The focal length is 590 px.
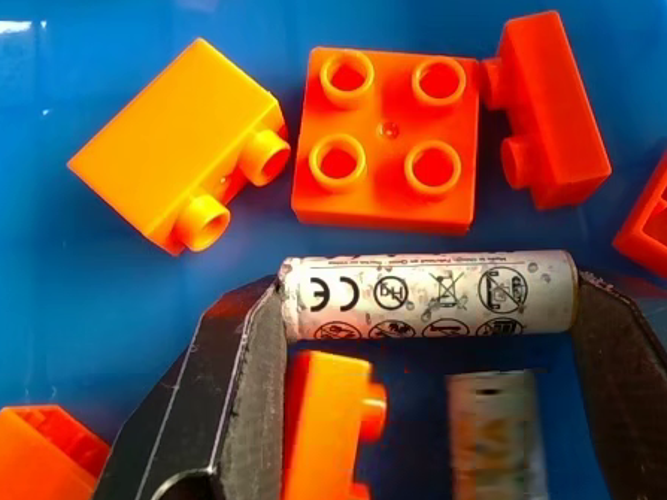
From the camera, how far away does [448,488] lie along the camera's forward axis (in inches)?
3.83

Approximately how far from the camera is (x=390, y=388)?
0.102m

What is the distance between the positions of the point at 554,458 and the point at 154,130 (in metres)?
0.086

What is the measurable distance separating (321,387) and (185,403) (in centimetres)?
2.6

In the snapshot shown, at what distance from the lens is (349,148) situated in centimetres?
9.8

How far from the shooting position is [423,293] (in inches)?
3.69

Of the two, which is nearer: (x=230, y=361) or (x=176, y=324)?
(x=230, y=361)

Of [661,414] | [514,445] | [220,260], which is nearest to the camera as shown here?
[661,414]

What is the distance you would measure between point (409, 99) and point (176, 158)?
0.041 meters

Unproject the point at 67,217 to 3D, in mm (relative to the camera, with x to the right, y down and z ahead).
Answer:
(-48, -6, 108)

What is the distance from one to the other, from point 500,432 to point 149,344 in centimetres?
6.0

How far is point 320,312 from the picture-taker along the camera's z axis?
97 millimetres

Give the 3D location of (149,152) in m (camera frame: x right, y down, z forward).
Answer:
(-0.029, -0.016, 0.096)

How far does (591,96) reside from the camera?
4.26 inches

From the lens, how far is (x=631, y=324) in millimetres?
76

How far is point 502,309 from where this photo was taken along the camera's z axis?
9.3cm

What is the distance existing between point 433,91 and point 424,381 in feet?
0.166

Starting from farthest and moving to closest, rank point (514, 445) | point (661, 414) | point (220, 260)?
point (220, 260) → point (514, 445) → point (661, 414)

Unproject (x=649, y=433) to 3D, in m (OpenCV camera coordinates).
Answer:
(0.039, 0.022, 0.069)

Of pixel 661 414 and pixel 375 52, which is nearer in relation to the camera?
pixel 661 414

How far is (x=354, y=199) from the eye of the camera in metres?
0.099

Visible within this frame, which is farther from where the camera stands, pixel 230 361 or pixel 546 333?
pixel 546 333

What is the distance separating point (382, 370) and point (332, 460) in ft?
0.066
